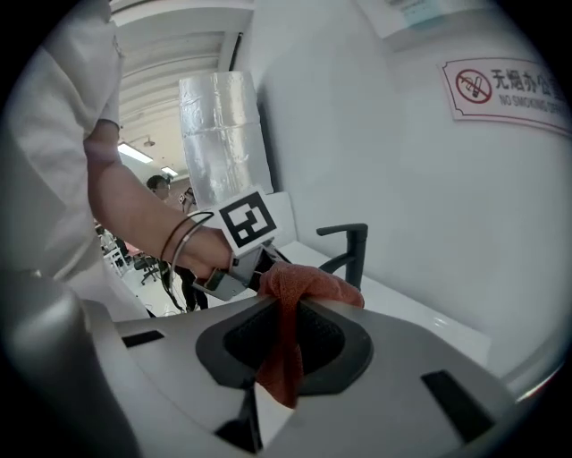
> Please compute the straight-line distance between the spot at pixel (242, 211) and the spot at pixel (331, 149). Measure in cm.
34.4 cm
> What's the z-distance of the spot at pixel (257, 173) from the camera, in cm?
58.9 cm
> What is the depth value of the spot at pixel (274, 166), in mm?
664 mm
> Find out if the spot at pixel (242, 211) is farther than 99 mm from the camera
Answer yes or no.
yes
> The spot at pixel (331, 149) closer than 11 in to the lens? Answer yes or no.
no
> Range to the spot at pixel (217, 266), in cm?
15.7 cm
